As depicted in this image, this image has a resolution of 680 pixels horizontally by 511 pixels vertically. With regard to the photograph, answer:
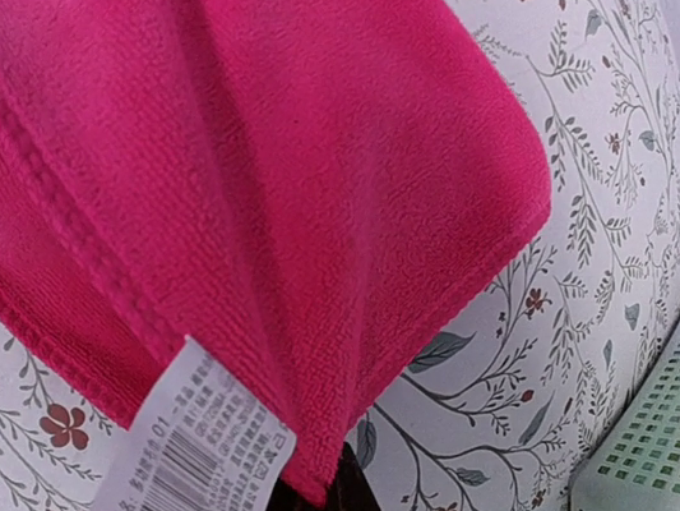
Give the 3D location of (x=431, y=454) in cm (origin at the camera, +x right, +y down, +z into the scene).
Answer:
(3.7, 7.9, 16.0)

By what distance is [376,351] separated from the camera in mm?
120

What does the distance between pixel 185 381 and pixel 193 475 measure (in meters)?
0.020

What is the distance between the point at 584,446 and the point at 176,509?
0.873ft

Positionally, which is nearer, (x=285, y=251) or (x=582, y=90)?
(x=285, y=251)

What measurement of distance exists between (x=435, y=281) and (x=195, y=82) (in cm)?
8.8

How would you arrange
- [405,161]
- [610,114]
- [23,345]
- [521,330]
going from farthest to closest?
[610,114]
[521,330]
[405,161]
[23,345]

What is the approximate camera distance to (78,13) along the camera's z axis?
7.9 cm

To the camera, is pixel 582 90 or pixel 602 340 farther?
pixel 602 340

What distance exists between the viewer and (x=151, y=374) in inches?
3.63

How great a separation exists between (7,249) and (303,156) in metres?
0.077

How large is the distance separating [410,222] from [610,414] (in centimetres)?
24.7

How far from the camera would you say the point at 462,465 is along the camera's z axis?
0.563 ft

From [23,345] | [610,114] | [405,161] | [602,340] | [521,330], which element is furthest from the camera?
[602,340]

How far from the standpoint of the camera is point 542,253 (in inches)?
7.05

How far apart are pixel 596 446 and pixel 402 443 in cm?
19.9

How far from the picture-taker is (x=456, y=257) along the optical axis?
132 mm

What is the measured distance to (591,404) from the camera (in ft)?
0.761

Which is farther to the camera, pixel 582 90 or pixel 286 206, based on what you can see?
pixel 582 90

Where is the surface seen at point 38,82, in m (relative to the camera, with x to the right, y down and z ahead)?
(-0.068, -0.039, 0.077)

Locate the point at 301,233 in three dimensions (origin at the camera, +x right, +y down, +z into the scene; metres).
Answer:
(-0.010, -0.006, 0.109)

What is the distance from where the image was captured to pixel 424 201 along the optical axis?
0.127 metres

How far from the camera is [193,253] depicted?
9.0 cm
